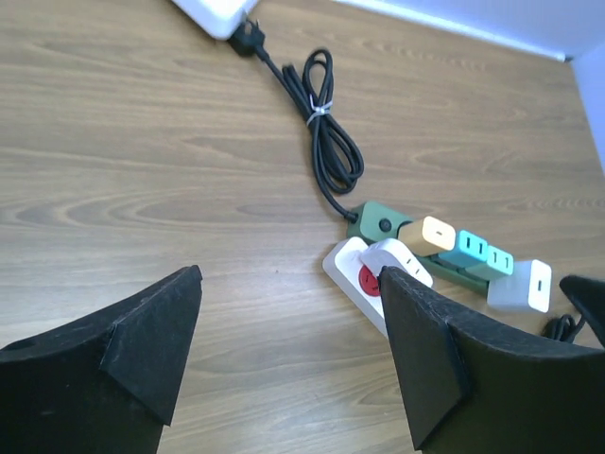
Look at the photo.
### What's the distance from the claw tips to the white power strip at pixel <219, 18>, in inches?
13.6 in

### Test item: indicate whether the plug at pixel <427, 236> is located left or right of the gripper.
right

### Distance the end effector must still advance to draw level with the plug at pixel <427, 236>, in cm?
14.9 cm

